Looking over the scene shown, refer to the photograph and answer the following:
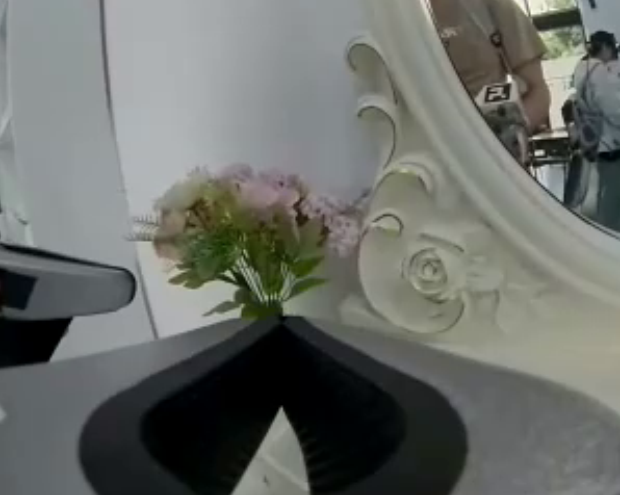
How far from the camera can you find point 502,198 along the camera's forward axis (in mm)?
240

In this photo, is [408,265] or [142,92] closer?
[408,265]

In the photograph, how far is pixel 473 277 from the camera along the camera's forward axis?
28.9cm

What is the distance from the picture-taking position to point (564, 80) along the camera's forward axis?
20.6cm

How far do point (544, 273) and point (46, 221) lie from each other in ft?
2.848

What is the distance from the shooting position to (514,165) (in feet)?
0.757

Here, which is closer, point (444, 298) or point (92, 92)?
point (444, 298)

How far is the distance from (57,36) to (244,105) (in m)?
0.591

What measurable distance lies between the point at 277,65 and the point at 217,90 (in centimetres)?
12.9

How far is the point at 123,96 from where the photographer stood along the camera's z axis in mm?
605

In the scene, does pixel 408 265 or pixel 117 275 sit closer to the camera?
pixel 117 275

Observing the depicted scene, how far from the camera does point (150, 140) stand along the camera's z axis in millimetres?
583

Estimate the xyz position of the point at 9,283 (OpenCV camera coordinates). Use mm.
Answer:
(-150, 28, 122)

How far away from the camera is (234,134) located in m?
0.442

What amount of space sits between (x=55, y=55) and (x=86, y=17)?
0.142 m

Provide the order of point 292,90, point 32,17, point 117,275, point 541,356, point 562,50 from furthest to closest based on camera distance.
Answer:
1. point 32,17
2. point 292,90
3. point 541,356
4. point 562,50
5. point 117,275

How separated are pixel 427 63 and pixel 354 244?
0.193 meters

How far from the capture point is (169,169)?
571 mm

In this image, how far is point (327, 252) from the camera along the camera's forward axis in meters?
0.383

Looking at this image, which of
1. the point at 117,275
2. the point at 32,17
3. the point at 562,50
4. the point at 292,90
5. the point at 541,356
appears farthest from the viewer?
the point at 32,17

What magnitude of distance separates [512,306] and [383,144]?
199mm

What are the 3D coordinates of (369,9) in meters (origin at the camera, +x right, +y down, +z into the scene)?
(0.061, -0.216, 0.234)

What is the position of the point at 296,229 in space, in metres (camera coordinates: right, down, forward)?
(-0.014, -0.018, 0.324)
